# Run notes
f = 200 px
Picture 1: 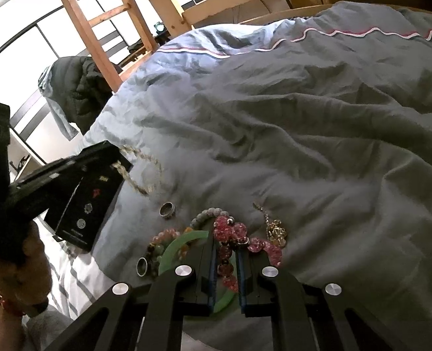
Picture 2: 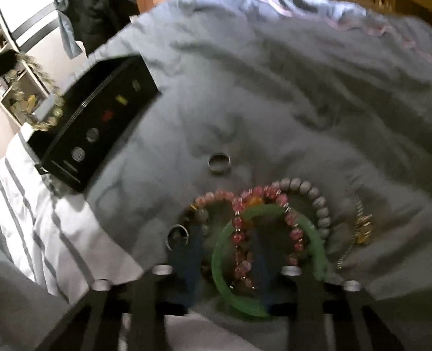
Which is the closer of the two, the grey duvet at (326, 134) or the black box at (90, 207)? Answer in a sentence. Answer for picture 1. Of the two, the grey duvet at (326, 134) and the black box at (90, 207), the one nearest the camera is the grey duvet.
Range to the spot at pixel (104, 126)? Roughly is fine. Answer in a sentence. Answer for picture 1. From where the picture was taken, the spot at pixel (104, 126) is about 44 cm away.
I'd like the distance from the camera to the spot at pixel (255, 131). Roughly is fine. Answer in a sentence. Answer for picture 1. Along the camera's viewing axis, the spot at pixel (255, 131) is 22 cm out.
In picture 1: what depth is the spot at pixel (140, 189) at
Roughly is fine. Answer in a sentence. Looking through the camera, the spot at pixel (140, 189) is about 27 cm away.
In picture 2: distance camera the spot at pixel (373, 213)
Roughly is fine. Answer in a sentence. The distance from the camera to the spot at pixel (373, 213) is 11 cm.
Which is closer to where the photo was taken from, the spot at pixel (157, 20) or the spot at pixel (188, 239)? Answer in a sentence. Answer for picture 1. From the camera's viewpoint, the closer of the spot at pixel (157, 20) and the spot at pixel (188, 239) is the spot at pixel (188, 239).
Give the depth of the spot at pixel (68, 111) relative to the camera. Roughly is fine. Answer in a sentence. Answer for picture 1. Seen from the camera, the spot at pixel (68, 111) lies at a depth of 119 cm.
